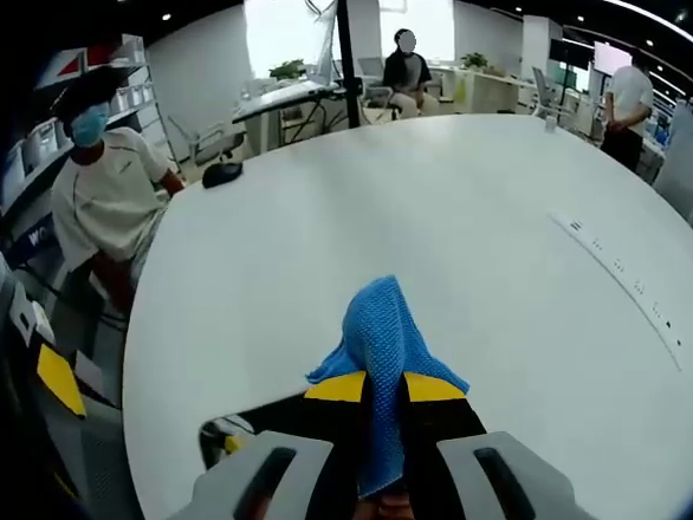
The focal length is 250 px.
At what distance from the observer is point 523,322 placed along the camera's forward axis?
16.6cm

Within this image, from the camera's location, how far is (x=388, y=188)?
0.327m

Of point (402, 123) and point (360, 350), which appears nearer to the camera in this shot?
point (360, 350)

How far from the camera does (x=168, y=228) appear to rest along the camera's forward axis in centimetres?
36.9

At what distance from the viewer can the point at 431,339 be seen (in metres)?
0.175

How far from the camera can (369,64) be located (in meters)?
2.013

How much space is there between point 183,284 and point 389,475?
292 millimetres

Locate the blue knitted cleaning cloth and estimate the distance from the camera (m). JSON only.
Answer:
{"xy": [381, 327], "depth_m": 0.112}

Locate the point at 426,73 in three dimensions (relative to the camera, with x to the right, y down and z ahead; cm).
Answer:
(71.8, -181.5, 182.5)

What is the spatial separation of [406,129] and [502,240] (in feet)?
1.299

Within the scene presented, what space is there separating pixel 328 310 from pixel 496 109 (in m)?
4.076

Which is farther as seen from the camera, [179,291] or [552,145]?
[552,145]

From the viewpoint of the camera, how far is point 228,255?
28.1 cm

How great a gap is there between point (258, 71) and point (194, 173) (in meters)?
1.872

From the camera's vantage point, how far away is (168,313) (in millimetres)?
233

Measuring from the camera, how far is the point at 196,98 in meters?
2.763

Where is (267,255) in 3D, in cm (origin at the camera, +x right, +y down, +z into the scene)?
(-8.8, -0.5, 26.9)

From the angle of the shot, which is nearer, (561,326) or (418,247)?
(561,326)
